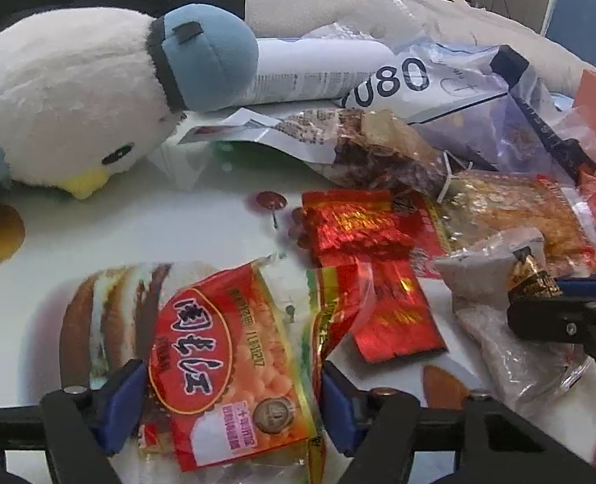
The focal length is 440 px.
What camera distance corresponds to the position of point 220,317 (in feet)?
0.474

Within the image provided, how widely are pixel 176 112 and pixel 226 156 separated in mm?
65

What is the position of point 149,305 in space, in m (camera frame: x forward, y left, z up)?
(0.185, 0.066, -0.028)

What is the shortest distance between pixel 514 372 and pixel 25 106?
255 millimetres

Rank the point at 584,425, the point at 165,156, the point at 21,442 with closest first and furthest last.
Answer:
the point at 21,442
the point at 584,425
the point at 165,156

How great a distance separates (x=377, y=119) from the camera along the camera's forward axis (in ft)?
0.812

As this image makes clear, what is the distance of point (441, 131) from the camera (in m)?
0.331

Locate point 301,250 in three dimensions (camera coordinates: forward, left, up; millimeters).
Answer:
(229, -2, -4)

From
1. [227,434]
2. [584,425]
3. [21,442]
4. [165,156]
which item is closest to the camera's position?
[21,442]

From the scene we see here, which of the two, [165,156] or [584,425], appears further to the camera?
[165,156]

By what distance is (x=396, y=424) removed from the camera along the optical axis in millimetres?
85

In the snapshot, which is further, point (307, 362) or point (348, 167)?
point (348, 167)

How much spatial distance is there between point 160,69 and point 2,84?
0.260ft

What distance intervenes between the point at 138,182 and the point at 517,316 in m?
0.221

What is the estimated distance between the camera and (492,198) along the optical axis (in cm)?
28.5

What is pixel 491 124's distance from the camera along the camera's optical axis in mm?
307

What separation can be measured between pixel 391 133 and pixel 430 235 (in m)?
0.066

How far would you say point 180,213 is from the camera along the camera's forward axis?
237 millimetres

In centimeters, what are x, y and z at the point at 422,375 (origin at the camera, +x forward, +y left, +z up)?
(18.1, -5.7, -5.7)

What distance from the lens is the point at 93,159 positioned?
0.678ft

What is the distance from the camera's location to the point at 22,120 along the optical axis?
0.170 m

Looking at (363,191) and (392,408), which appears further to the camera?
(363,191)

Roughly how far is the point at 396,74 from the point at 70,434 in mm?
356
